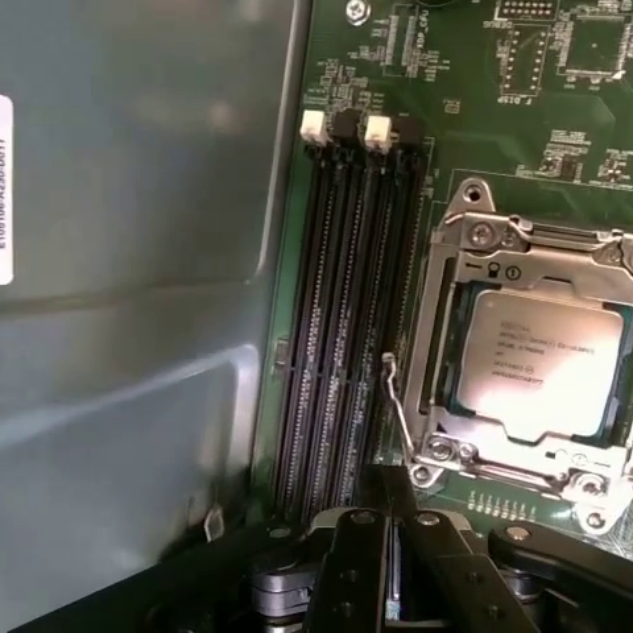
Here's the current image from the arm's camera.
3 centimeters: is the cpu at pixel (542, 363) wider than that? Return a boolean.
True

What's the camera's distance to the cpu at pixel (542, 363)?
15.5 centimeters

